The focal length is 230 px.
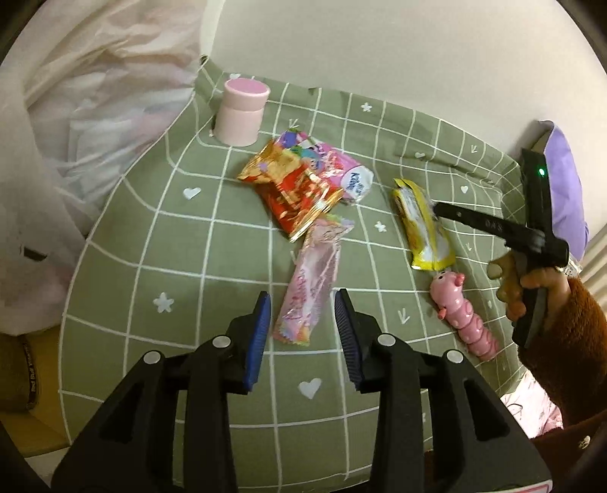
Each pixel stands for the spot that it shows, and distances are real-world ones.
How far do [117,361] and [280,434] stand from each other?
0.115m

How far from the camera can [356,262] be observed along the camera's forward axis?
213mm

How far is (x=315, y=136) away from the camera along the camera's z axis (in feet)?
0.947

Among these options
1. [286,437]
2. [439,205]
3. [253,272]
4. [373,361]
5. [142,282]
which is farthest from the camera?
[439,205]

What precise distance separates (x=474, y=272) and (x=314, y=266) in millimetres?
277

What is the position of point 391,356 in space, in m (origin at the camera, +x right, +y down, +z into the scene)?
(0.031, 0.037, 0.067)

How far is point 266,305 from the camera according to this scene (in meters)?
0.108

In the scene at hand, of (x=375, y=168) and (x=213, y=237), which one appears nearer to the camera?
(x=213, y=237)

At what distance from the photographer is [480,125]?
0.896 ft

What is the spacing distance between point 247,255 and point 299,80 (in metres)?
0.243

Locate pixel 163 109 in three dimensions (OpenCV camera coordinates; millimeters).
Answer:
(-96, -98, 125)

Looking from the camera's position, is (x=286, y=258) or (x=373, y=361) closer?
(x=373, y=361)

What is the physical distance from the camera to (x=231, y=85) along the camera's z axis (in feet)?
0.624

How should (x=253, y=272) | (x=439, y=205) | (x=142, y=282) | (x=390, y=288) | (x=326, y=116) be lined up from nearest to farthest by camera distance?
(x=142, y=282), (x=253, y=272), (x=390, y=288), (x=439, y=205), (x=326, y=116)

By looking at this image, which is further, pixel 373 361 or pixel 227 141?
pixel 227 141

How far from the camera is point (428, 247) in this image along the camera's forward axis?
0.795 ft

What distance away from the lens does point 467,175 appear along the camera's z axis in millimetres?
310

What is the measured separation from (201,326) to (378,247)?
184 mm

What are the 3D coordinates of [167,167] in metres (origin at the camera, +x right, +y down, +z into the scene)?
(-0.116, -0.070, 0.175)

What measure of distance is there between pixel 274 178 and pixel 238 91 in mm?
101

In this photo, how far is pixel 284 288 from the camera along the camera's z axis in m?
0.173

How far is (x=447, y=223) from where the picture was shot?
0.299m

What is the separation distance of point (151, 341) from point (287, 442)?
0.360 feet
